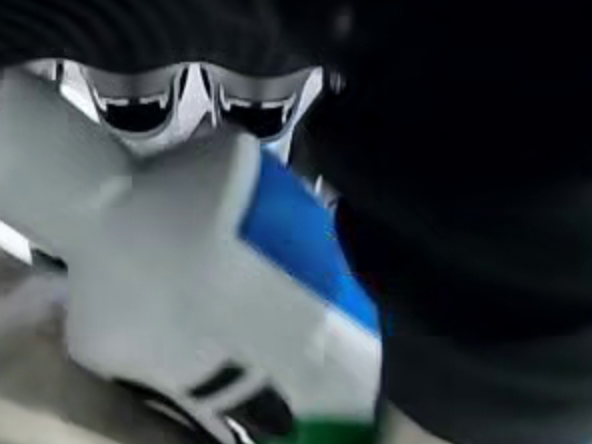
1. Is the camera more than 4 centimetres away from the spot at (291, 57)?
Yes
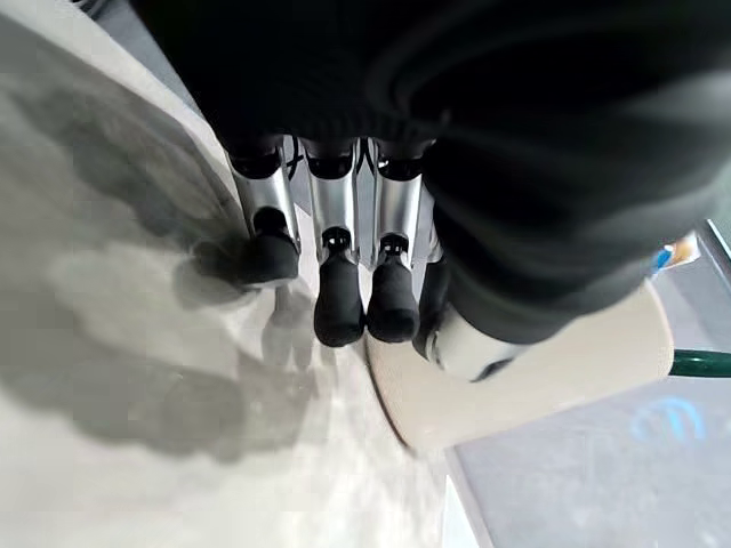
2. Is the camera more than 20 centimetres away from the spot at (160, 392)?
No
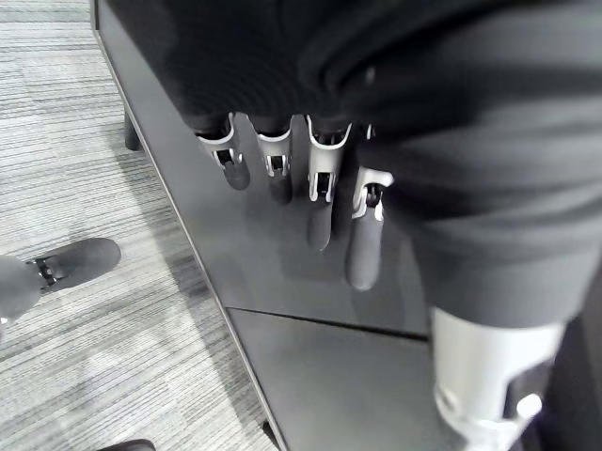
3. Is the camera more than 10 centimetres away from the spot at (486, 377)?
No
